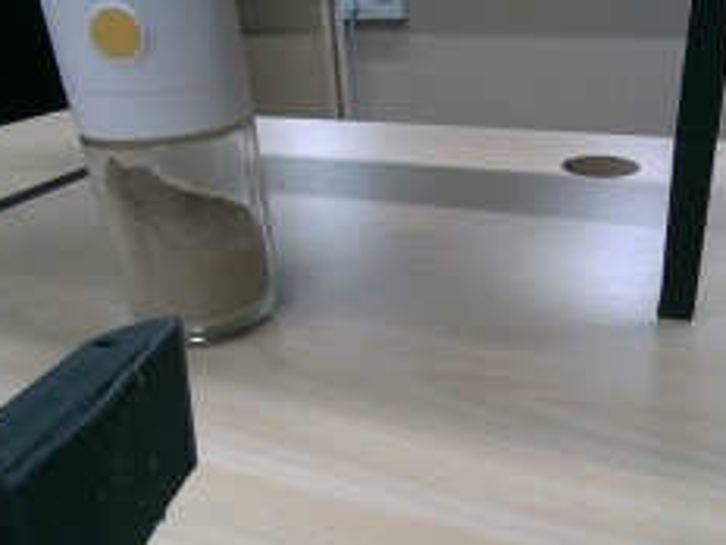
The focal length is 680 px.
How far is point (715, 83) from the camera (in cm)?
29.2
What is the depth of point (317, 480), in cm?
25.1
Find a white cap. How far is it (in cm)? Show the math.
Location: (139, 23)
Endpoints: (56, 64), (238, 35)
Size in the image = sqrt((238 - 56)**2 + (64 - 35)**2) = 184 px
Actual size ~ 7.6 cm
Depth = focal length * actual size / size in the image = 680 * 7.6 / 184 = 28.1 cm
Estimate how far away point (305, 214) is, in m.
0.508
